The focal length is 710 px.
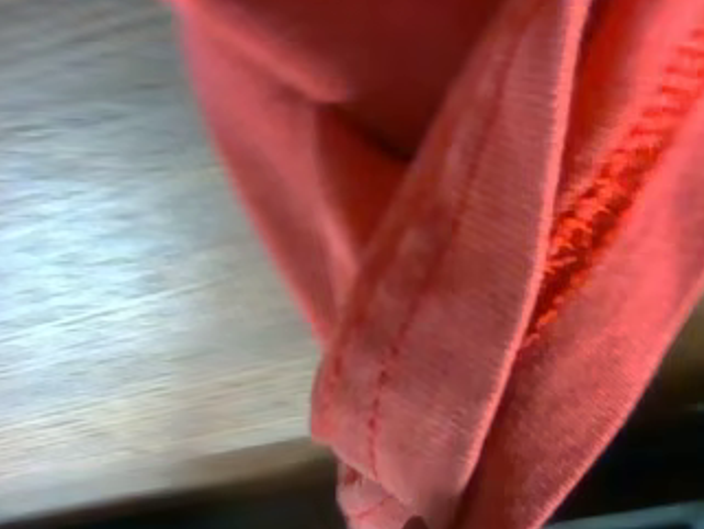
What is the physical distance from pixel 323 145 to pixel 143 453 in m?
0.141

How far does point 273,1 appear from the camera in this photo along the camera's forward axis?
122 millimetres

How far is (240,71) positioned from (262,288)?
0.195 ft

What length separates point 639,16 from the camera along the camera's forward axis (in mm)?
107

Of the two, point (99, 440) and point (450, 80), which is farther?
point (99, 440)

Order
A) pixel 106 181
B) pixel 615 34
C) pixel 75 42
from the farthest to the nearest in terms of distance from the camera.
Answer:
1. pixel 106 181
2. pixel 75 42
3. pixel 615 34

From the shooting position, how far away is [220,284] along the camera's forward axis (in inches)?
6.95

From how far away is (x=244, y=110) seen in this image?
0.137 metres

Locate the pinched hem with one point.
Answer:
(496, 253)

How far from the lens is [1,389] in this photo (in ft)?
0.702

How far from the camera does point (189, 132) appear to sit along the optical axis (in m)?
0.148

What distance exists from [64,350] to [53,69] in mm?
85

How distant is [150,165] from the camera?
0.507 ft

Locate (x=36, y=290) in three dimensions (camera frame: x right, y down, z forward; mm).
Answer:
(-76, 7, 184)

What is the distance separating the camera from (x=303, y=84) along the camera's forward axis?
0.129 meters

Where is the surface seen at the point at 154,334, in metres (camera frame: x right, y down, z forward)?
(-0.050, 0.018, 0.192)

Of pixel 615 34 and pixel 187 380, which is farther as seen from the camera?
pixel 187 380

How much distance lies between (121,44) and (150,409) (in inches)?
4.51
